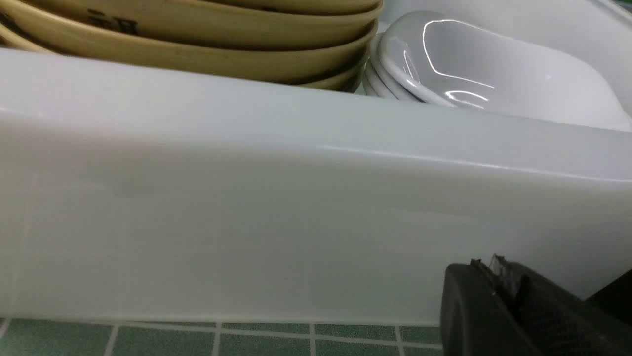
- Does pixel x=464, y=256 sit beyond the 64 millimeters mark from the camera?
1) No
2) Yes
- 2
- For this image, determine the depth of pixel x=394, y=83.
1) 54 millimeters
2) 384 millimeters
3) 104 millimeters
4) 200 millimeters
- 4
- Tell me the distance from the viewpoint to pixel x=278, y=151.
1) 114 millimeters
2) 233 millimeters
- 1
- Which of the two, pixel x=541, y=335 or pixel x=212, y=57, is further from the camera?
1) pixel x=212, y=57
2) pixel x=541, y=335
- 1
